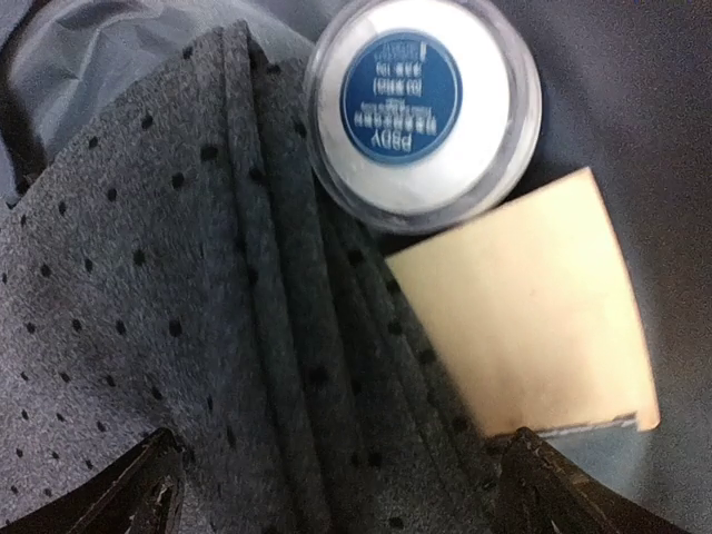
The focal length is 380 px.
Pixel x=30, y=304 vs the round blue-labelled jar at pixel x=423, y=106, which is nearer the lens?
The round blue-labelled jar at pixel x=423, y=106
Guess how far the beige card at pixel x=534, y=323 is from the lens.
84 millimetres
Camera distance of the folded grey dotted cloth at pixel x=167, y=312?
93 millimetres
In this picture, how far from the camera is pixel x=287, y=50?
109 millimetres
